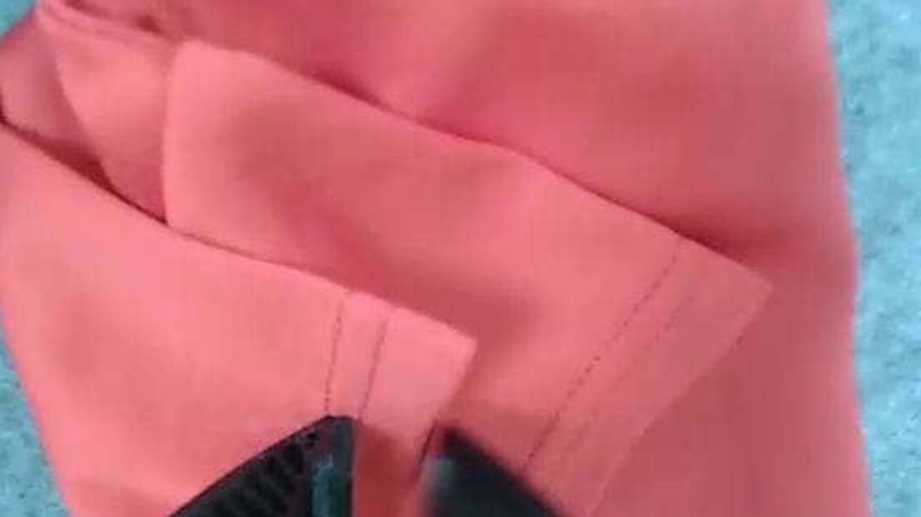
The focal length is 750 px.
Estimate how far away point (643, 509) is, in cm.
14.2
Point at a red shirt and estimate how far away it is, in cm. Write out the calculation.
Position in the image: (404, 220)
Opposite edges: (0, 318), (850, 318)
Size in the image = 850 - 0 = 850 px
Actual size ≈ 15.1 cm
Depth = focal length × actual size / size in the image = 750 × 15.1 / 850 = 13.3 cm
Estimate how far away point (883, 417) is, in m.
0.151
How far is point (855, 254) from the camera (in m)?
0.137
